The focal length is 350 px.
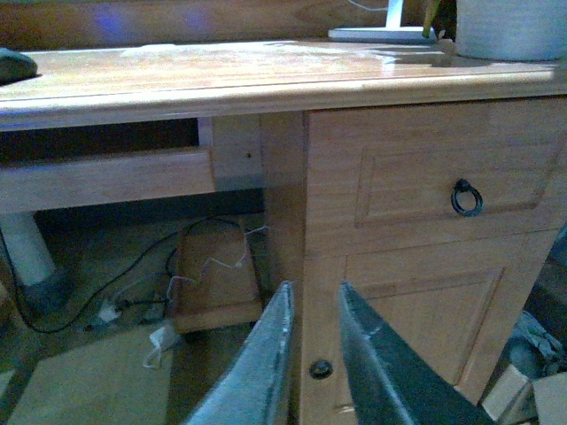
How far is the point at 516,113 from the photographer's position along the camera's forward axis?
1.321 ft

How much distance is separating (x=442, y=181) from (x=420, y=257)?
119 mm

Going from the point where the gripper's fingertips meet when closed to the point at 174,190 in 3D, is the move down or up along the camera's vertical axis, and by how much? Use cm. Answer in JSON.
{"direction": "up", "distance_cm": 5.0}

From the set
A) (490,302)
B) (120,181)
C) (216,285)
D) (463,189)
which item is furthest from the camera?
(216,285)

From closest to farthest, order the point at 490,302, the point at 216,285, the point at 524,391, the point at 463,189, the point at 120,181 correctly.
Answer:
the point at 120,181, the point at 463,189, the point at 490,302, the point at 524,391, the point at 216,285

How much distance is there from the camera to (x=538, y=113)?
0.409m

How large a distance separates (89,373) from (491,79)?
42.42 inches

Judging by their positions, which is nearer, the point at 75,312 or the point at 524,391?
the point at 524,391

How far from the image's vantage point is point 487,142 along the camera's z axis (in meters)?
0.417

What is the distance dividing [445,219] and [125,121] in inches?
15.73

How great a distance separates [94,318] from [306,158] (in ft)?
3.347

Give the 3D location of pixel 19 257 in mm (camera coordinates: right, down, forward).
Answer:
(-811, 124, 1070)

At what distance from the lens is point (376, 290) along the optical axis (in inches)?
20.45

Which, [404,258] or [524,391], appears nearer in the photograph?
[404,258]

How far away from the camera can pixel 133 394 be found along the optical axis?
0.871 m

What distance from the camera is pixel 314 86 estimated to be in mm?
343

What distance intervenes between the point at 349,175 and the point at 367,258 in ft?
0.437

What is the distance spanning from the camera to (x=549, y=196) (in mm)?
485

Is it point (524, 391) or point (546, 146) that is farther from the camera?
point (524, 391)

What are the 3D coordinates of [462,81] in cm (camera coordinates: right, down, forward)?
(18.6, -14.0, 36.3)

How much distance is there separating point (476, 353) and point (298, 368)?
0.349 m

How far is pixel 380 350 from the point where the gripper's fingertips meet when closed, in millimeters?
31

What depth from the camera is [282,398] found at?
0.261ft

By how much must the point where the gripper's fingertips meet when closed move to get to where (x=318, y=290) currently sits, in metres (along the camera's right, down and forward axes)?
(0.041, 0.083, 0.400)

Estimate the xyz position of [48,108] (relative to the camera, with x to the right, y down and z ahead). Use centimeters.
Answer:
(-20.9, -9.6, 31.0)

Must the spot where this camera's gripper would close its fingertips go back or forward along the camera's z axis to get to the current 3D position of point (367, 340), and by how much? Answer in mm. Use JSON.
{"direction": "back", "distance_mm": 25}

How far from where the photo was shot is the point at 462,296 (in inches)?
22.40
